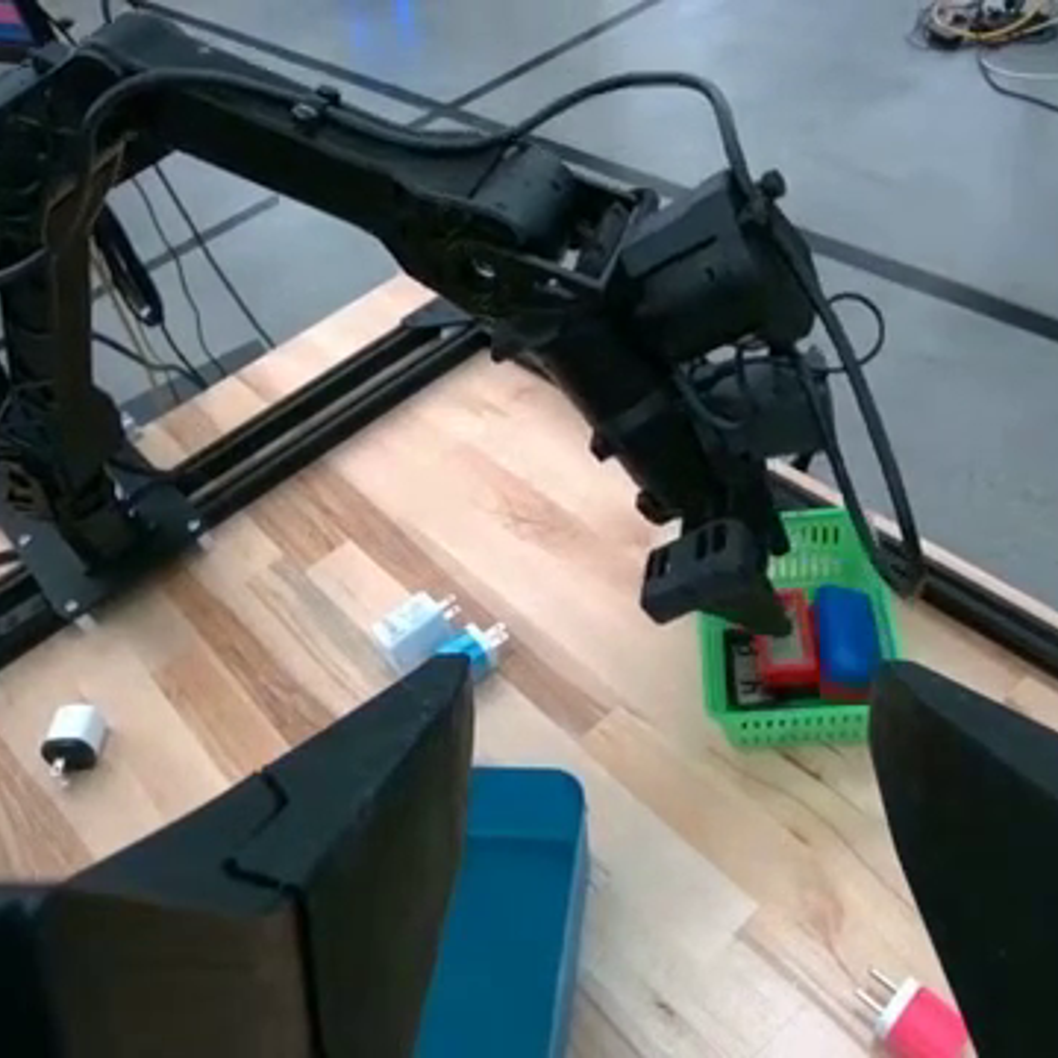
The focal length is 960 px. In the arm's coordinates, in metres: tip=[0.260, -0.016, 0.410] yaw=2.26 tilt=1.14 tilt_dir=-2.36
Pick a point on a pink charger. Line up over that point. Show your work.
Pink charger: pixel (915, 1009)
Where the gripper would land: below the image
Offset right in the image ≈ 0.073 m
Offset up in the image ≈ 0.089 m
Image right, in the arm's axes = (cos(yaw), sin(yaw)) = (cos(2.26), sin(2.26)) = (-0.636, 0.772)
Image up, in the arm's axes = (-sin(yaw), cos(yaw)) = (-0.772, -0.636)
Move = offset right * image right + offset up * image up = 0.073 * (-0.636, 0.772) + 0.089 * (-0.772, -0.636) = (-0.115, 0.000) m
Goal = tip + move = (0.260, -0.016) + (-0.115, 0.000) = (0.145, -0.016) m
Distance to move = sqrt((-0.115)^2 + 0.000^2) = 0.115 m
Lined up before moving (within 0.02 m)? 0.115 >= 0.02, so no
